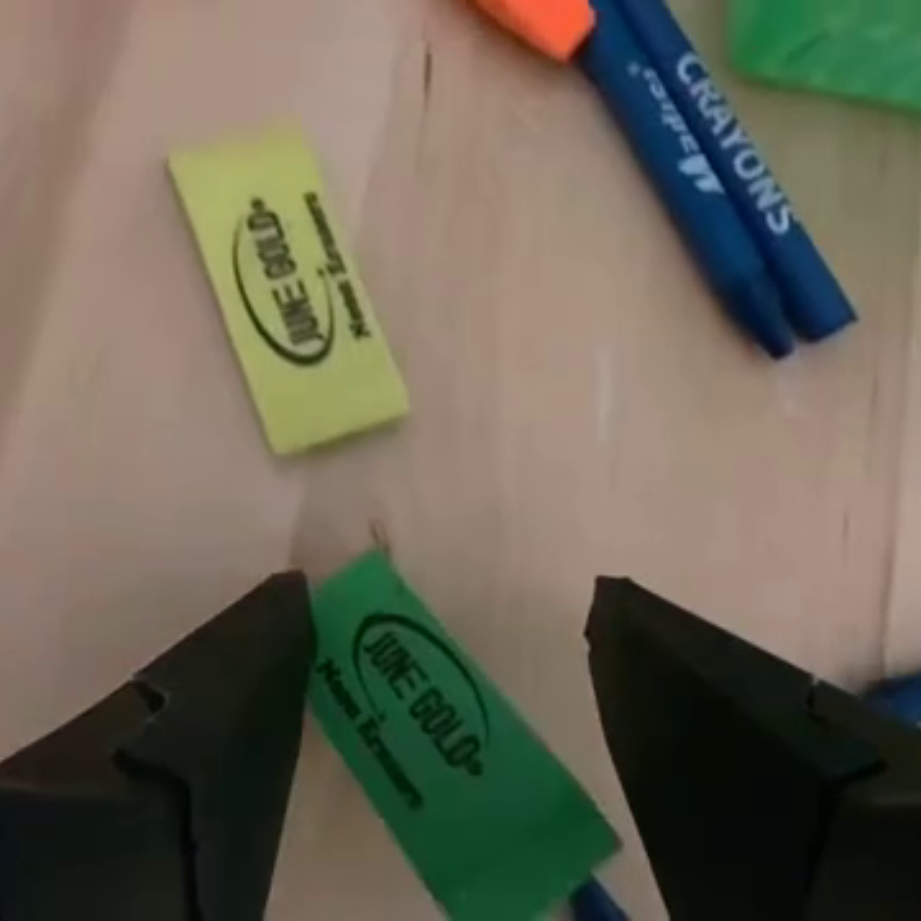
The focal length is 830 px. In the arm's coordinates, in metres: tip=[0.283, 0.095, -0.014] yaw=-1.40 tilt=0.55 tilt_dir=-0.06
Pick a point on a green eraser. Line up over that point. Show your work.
Green eraser: pixel (459, 730)
Going straight down, the gripper lands at: (446, 604)
Error right in the picture ≈ 0.000 m
Error up in the picture ≈ -0.016 m
Picture right, in the arm's axes = (cos(yaw), sin(yaw)) = (cos(-1.40), sin(-1.40)) = (0.170, -0.985)
Picture up, in the arm's axes = (-sin(yaw), cos(yaw)) = (0.985, 0.170)
Move = error right × picture right + error up × picture up = 0.000 × (0.170, -0.985) + (-0.016) × (0.985, 0.170) = (-0.016, -0.003) m
Goal = tip + move = (0.283, 0.095) + (-0.016, -0.003) = (0.267, 0.092) m
Length of the move = √((-0.016)² + (-0.003)²) = 0.016 m
Lined up to begin with (within 0.02 m)? 0.016 < 0.02, so yes
